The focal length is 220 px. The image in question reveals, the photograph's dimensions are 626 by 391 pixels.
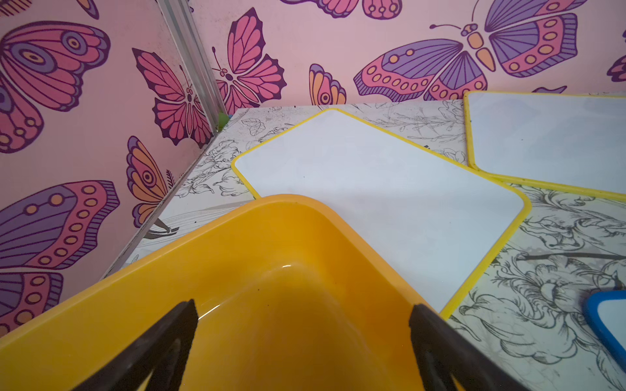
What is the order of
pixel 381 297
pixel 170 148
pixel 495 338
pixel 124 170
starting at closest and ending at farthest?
pixel 381 297 → pixel 495 338 → pixel 124 170 → pixel 170 148

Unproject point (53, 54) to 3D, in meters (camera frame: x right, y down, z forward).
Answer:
(-0.270, -0.139, 0.237)

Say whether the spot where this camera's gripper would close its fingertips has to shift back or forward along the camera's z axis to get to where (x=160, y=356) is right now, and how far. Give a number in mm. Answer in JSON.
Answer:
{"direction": "back", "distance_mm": 22}

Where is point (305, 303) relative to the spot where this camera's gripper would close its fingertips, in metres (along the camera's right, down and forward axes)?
(0.002, 0.035, 0.084)

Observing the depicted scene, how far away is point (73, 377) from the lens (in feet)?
0.502

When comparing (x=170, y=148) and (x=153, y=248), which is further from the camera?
(x=170, y=148)

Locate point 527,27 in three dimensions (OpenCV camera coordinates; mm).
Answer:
(318, -217, 311)

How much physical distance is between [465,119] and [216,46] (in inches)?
17.07

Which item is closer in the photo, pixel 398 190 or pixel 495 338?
pixel 495 338

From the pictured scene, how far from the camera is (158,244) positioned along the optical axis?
0.808 feet

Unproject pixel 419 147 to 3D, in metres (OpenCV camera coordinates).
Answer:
(0.157, -0.056, 0.296)

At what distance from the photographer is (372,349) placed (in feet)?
0.487

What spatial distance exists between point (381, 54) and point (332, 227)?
342mm

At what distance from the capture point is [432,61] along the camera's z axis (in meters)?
0.358

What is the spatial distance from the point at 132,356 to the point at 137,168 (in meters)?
0.339

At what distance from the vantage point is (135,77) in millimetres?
326

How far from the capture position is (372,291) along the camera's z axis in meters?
0.127

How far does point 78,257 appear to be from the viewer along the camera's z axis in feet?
0.857

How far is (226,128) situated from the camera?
407mm

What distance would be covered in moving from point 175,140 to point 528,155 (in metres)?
0.520

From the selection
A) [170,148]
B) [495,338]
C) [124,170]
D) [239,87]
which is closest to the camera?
[495,338]

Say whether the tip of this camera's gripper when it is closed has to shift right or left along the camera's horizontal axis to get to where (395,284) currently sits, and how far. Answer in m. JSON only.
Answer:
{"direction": "right", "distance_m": 0.046}

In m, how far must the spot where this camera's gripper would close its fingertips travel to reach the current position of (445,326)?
0.054

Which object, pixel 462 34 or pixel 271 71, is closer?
pixel 462 34

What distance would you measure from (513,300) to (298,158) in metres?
0.253

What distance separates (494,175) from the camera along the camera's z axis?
246 mm

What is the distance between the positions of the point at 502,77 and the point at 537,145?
0.148 meters
